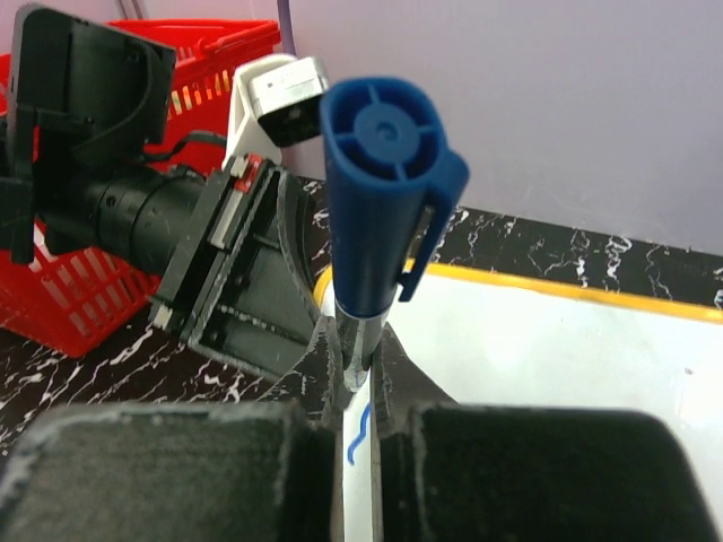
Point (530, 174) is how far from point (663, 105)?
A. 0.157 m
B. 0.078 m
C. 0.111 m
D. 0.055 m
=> A
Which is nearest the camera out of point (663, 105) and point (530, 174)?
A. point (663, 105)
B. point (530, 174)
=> A
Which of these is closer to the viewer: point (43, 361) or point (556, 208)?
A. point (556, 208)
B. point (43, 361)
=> B
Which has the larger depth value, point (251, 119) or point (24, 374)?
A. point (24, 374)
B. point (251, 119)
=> A
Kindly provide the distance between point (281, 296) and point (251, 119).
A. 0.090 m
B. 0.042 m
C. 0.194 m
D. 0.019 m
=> A
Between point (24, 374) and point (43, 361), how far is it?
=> 0.019 m
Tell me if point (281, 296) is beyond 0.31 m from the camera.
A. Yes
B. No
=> B
